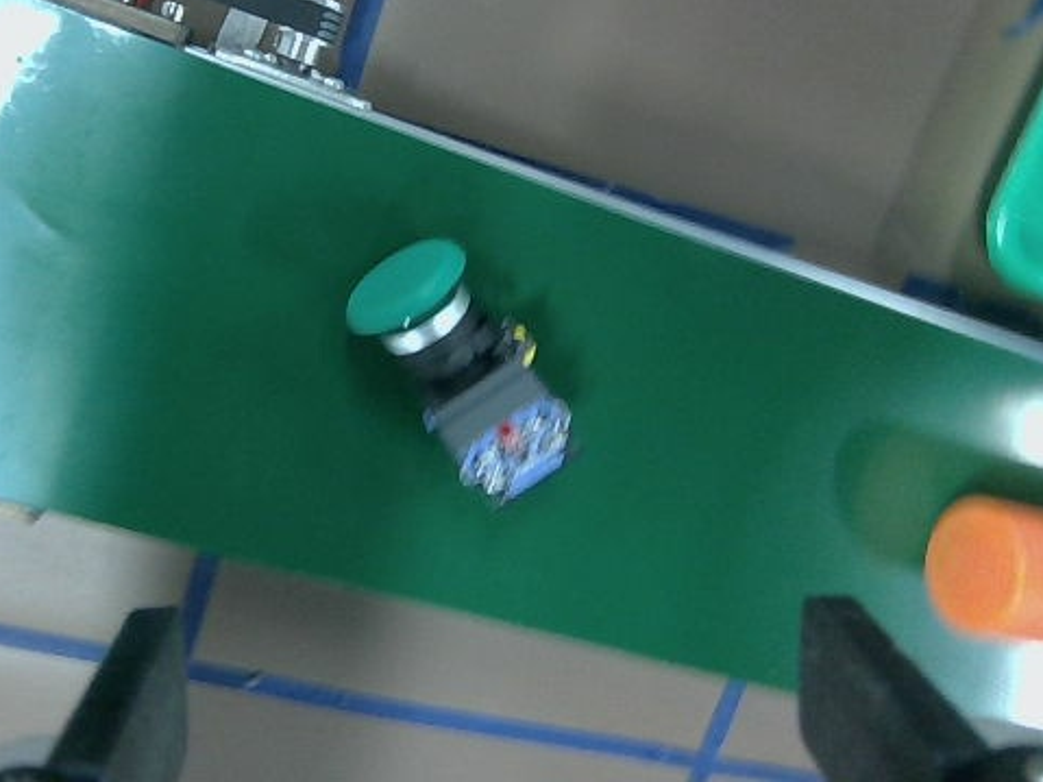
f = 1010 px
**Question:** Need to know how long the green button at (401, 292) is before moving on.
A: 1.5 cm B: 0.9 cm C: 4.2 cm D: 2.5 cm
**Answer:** C: 4.2 cm

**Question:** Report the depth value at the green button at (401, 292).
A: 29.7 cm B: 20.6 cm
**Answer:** A: 29.7 cm

